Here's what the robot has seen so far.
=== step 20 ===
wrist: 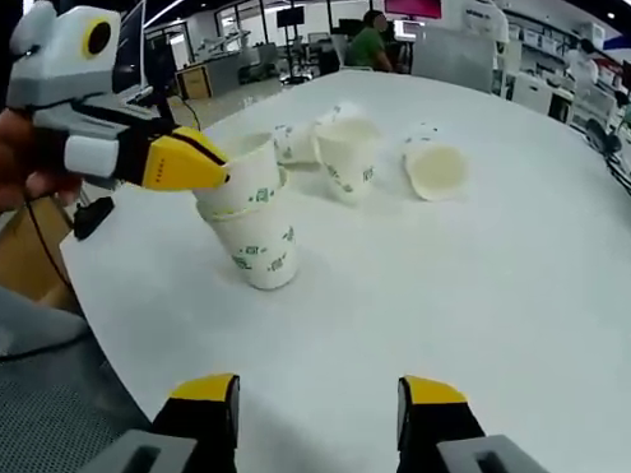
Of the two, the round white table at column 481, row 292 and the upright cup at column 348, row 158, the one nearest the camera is the round white table.
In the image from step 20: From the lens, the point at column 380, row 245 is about 26cm away.
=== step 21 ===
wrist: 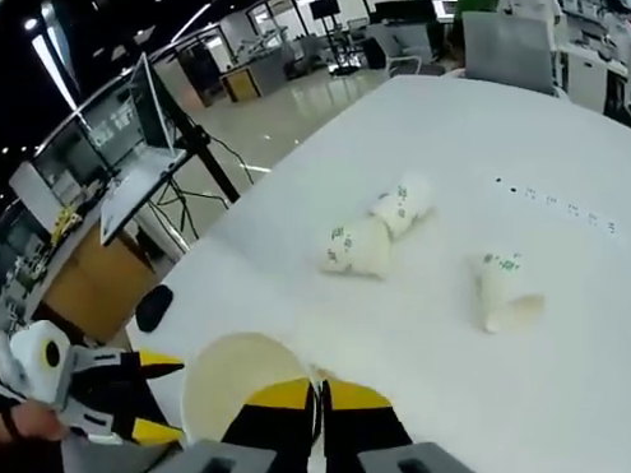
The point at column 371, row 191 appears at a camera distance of 45cm.
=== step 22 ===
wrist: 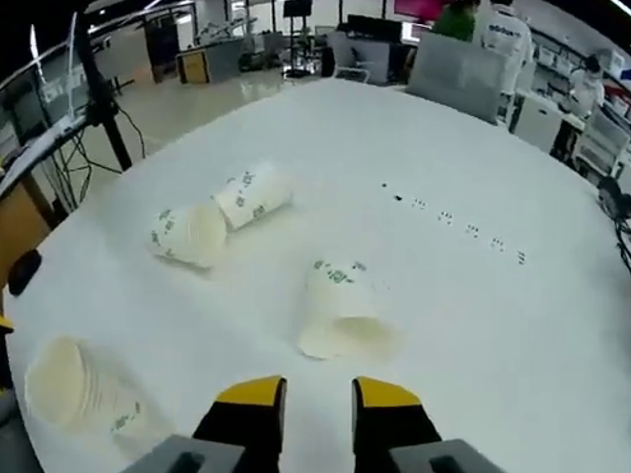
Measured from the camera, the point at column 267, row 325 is 24cm away.
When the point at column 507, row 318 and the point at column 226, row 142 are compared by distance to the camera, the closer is the point at column 507, row 318.
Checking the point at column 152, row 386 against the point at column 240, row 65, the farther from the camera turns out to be the point at column 240, row 65.
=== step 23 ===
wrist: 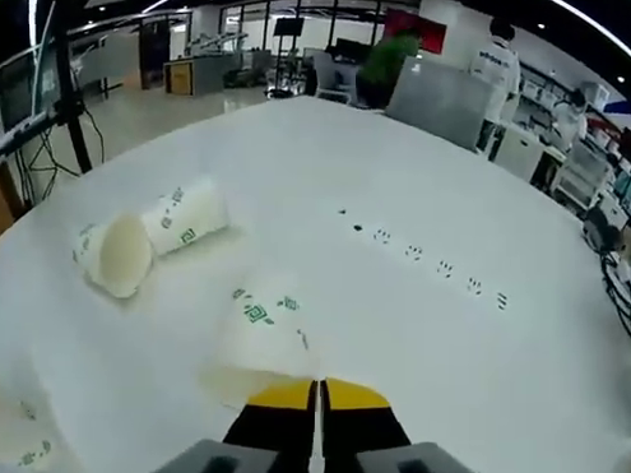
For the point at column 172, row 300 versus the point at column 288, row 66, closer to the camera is the point at column 172, row 300.
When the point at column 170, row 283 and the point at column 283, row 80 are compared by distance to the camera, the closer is the point at column 170, row 283.
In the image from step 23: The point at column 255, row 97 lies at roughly 364cm from the camera.
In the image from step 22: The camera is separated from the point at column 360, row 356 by 22cm.
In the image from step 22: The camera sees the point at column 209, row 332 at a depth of 23cm.
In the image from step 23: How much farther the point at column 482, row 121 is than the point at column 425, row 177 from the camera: 50cm.
